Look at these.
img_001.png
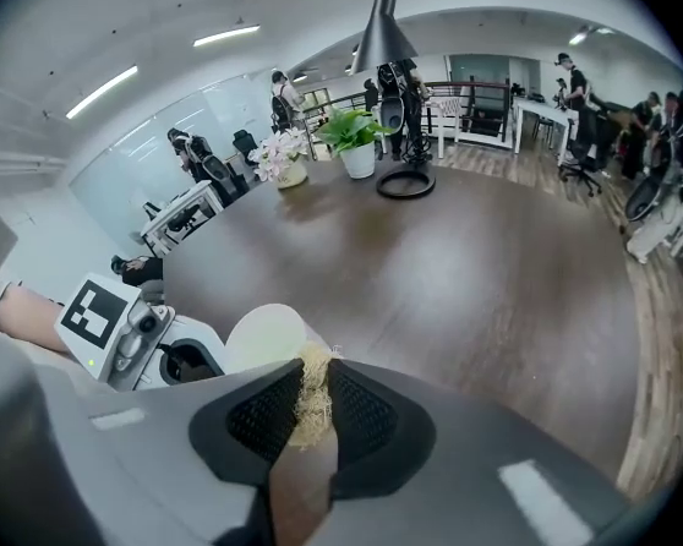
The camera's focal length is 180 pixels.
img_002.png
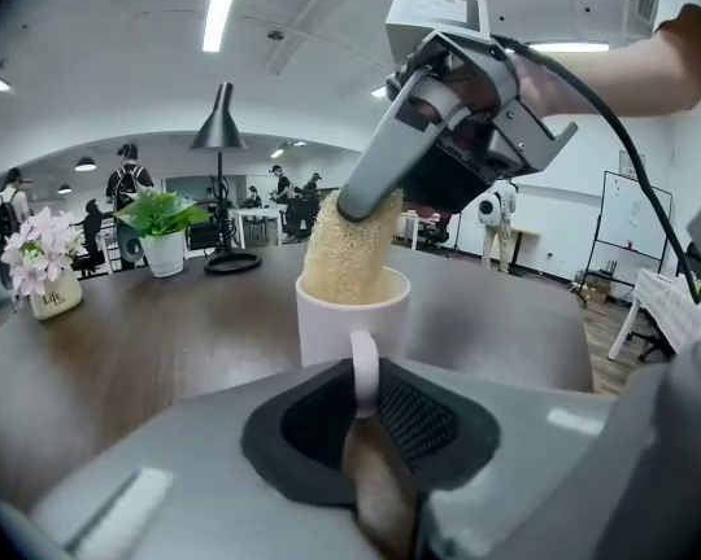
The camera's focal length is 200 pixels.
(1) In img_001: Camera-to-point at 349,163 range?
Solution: 48.9 centimeters
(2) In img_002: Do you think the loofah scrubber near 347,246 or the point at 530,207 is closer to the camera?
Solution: the loofah scrubber near 347,246
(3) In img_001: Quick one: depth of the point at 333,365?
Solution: 10.1 centimeters
